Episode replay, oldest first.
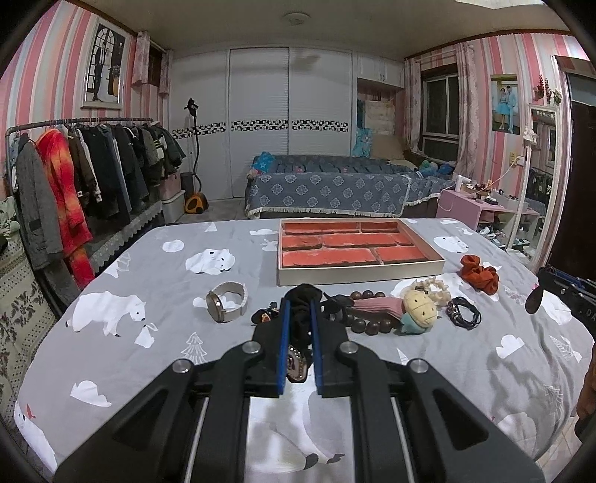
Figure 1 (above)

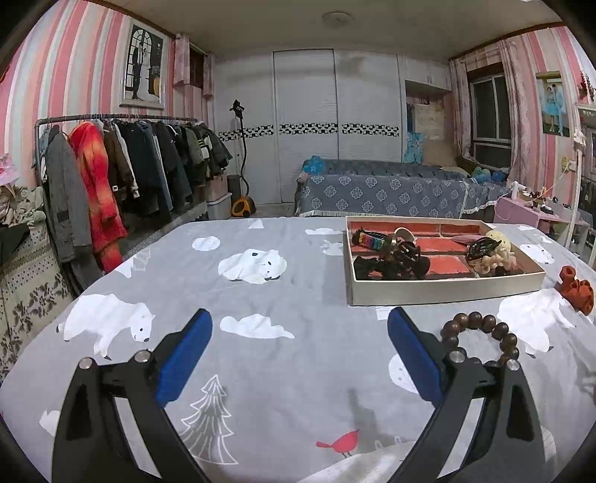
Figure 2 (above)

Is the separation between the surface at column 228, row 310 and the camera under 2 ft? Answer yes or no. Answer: Yes
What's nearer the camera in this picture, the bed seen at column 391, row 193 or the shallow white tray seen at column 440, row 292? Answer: The shallow white tray
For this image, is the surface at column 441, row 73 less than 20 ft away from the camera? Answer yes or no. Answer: Yes
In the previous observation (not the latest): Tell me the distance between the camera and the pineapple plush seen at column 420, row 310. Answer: 0.9 ft
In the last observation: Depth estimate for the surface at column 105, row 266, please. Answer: 3.1 ft
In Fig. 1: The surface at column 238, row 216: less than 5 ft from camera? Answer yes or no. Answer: No
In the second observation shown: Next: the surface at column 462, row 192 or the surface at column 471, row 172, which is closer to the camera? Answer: The surface at column 462, row 192
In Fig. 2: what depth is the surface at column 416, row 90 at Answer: 9.1 ft
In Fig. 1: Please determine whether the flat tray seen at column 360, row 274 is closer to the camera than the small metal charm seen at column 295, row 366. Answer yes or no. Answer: No
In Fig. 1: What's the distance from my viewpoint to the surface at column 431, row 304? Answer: 0.9 ft
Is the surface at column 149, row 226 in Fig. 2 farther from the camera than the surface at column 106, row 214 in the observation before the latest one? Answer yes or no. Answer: Yes
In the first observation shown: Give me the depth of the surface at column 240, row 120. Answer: 10.1 ft
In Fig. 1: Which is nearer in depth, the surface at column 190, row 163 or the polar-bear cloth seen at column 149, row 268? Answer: The polar-bear cloth seen at column 149, row 268
